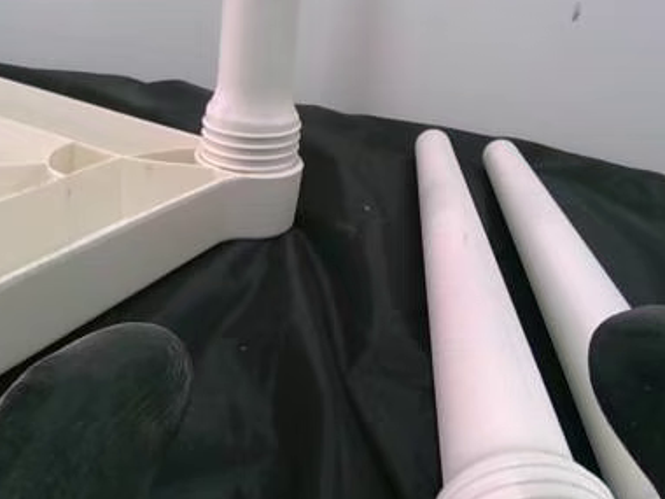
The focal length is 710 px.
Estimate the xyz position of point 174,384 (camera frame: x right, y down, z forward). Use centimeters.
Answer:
(-2.0, 1.7, 8.9)

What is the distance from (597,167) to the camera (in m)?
0.490

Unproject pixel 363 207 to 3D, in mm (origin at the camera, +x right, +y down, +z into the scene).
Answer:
(15, -20, 356)

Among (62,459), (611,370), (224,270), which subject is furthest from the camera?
(224,270)

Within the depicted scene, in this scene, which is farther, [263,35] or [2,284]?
[263,35]

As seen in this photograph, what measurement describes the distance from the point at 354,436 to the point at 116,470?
13.0cm

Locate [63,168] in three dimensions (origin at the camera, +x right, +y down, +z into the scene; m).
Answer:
(-0.123, -0.036, 0.327)

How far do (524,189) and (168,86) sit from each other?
269 mm

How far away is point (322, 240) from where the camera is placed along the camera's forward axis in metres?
0.316

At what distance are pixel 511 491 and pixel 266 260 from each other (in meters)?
0.175

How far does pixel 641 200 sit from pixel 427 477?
32.6 cm

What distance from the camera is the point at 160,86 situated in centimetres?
50.4

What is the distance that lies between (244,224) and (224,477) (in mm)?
149

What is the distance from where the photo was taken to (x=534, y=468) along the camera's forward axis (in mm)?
137

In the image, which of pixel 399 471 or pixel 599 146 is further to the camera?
pixel 599 146

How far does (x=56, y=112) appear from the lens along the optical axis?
0.359 m

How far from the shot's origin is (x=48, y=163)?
1.030 feet

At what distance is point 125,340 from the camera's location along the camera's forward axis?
0.086 m

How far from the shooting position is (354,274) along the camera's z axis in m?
0.290

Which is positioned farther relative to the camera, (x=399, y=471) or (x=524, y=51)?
(x=524, y=51)

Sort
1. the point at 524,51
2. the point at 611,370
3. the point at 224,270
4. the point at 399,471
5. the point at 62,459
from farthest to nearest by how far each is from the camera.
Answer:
1. the point at 524,51
2. the point at 224,270
3. the point at 399,471
4. the point at 611,370
5. the point at 62,459

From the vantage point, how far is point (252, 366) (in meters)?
0.218

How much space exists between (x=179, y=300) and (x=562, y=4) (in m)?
0.368
